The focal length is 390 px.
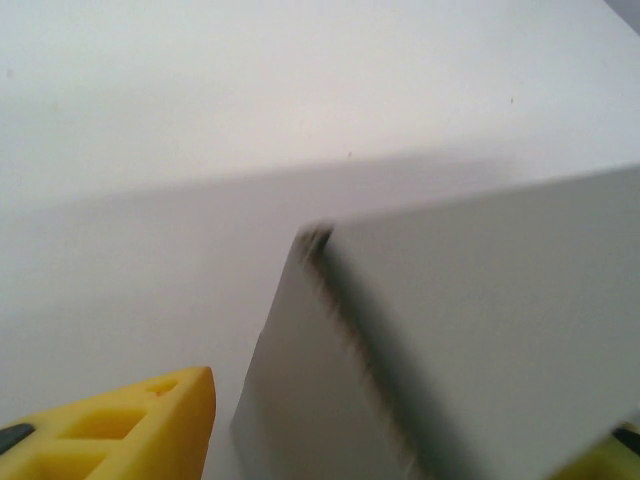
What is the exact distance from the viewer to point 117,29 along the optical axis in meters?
0.201

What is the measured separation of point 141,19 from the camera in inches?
8.31

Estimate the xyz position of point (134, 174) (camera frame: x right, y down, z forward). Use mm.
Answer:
(-77, -28, 164)

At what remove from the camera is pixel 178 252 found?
155 millimetres

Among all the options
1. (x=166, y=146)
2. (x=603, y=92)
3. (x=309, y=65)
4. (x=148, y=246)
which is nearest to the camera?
(x=148, y=246)

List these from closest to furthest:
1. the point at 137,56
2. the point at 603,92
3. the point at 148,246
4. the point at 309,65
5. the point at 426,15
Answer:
the point at 148,246, the point at 137,56, the point at 309,65, the point at 426,15, the point at 603,92

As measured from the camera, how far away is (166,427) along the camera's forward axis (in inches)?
2.66

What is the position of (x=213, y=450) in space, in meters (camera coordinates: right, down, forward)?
(-0.033, 0.068, 0.127)

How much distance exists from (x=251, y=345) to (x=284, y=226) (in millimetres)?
56

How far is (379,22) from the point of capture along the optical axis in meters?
0.301

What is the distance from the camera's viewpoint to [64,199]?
0.149 metres

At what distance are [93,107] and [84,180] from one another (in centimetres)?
4.0

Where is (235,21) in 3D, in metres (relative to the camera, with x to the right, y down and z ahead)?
(-0.050, -0.134, 0.238)

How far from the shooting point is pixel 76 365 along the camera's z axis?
0.408 feet

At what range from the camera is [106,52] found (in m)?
0.191

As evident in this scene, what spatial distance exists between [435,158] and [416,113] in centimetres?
3.8

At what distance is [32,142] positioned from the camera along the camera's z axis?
0.509ft

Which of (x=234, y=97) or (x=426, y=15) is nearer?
(x=234, y=97)

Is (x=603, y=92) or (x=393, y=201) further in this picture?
(x=603, y=92)

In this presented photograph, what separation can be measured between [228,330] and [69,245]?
2.57 inches

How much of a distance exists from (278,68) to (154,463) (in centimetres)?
21.7

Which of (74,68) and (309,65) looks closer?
(74,68)

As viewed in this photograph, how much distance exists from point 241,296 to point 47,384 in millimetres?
68
